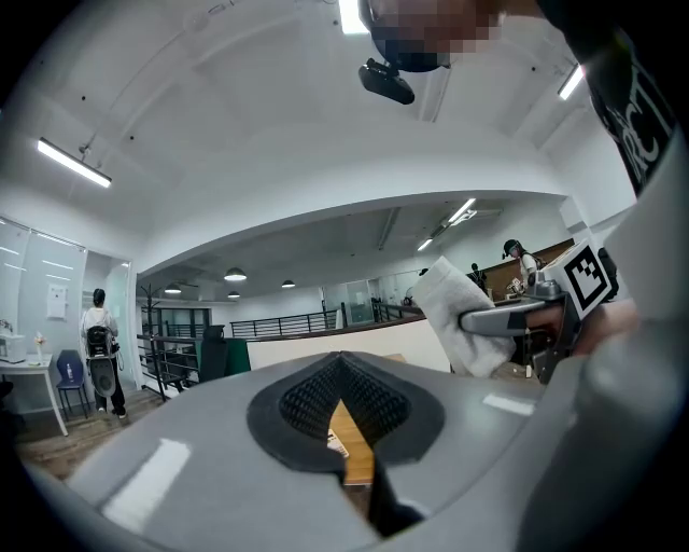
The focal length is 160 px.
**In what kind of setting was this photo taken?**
It was taken in an indoor space with white walls and ceiling lights, resembling an office or a workshop.

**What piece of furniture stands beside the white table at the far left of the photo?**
It is a blue chair.

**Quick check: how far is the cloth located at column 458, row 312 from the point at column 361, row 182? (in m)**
1.70

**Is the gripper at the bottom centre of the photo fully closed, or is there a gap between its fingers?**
Slightly open, with a gap

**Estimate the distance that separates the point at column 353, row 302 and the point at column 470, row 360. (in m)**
7.19

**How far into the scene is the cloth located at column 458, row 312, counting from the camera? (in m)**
0.19

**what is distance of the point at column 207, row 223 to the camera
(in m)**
1.69

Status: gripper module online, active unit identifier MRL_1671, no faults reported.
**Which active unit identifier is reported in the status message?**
The reported active unit identifier is MRL_1671.

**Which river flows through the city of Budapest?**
The Danube

